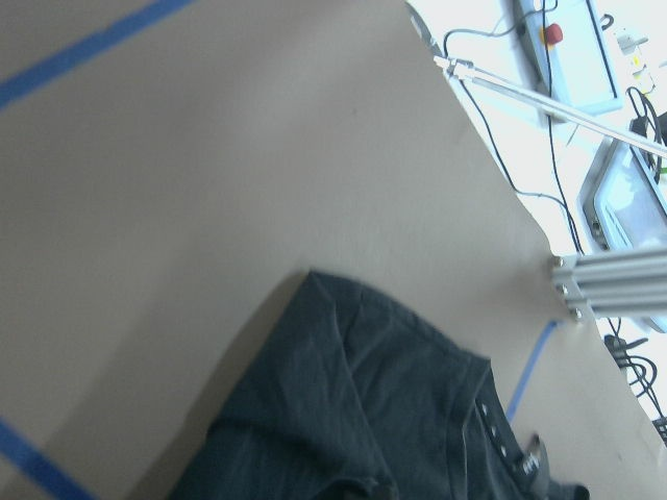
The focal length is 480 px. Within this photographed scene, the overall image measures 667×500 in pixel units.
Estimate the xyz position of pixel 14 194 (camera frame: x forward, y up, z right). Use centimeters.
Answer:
(22.6, 2.7, -15.0)

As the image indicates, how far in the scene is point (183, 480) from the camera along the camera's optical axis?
0.810ft

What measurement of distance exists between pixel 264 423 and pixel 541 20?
2.302ft

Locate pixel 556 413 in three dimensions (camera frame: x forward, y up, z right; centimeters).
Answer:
(46.1, -15.3, 21.1)

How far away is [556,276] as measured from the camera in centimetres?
47.8

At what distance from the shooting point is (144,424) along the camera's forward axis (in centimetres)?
24.6

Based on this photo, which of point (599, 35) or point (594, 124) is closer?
point (594, 124)

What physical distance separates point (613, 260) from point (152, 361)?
40.0 cm

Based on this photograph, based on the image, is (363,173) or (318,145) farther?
(363,173)

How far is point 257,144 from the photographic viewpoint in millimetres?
308

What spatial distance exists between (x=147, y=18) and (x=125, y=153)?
0.083 m

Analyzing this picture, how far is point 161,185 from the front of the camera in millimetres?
268

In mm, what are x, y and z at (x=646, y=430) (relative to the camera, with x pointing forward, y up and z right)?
(569, -210, 369)

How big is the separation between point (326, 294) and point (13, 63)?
20.8 cm

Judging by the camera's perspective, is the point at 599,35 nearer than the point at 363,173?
No

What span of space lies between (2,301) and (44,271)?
2.1 centimetres

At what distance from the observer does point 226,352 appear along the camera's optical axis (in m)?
0.278

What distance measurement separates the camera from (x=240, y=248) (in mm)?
291

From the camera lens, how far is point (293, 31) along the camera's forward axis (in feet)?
1.109

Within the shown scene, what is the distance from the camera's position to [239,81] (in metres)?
0.306

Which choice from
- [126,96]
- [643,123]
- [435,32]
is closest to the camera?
[126,96]

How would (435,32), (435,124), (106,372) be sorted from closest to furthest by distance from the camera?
1. (106,372)
2. (435,124)
3. (435,32)

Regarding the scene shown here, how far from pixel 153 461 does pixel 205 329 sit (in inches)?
2.80
